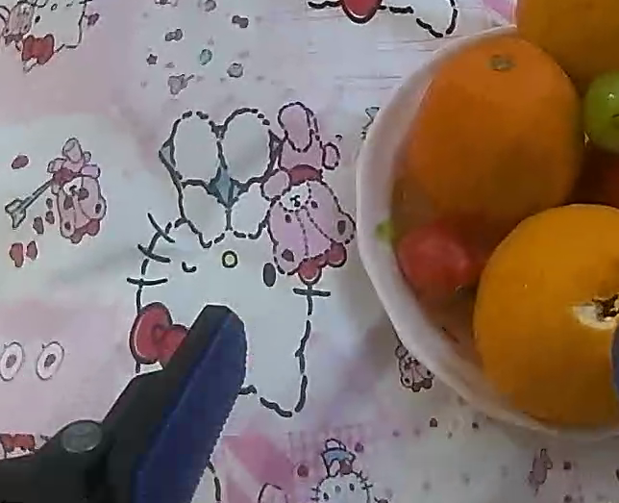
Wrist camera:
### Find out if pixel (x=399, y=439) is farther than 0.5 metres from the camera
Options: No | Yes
No

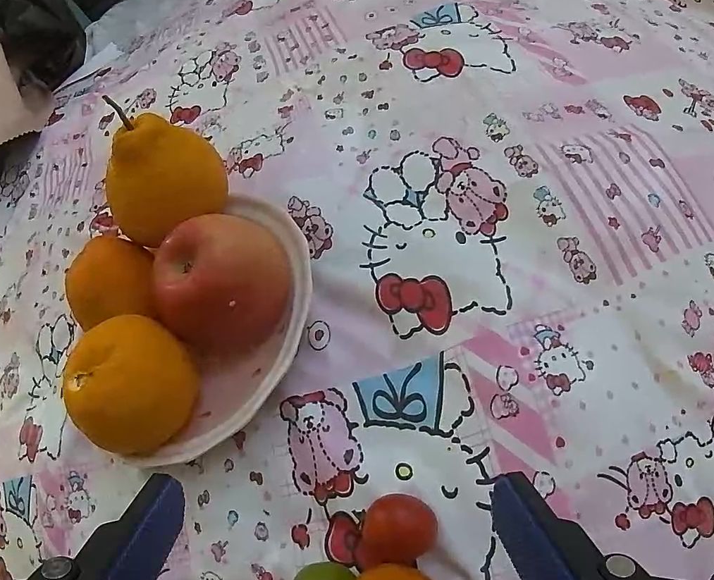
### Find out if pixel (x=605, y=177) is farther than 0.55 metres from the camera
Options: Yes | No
No

